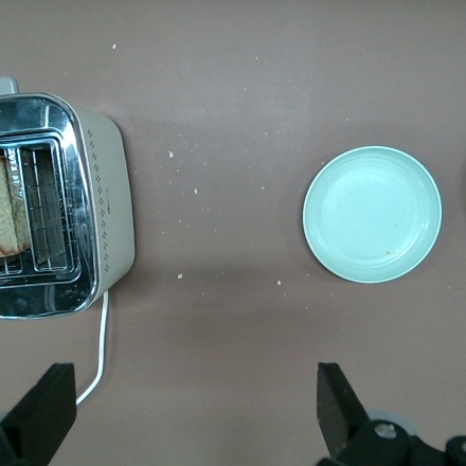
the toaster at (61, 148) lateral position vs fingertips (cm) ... left: 16.2
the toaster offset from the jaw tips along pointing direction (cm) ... 28.1
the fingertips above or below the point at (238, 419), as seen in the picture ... above
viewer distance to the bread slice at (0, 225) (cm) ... 41.5
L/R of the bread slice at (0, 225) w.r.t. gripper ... left
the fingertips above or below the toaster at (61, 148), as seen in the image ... below
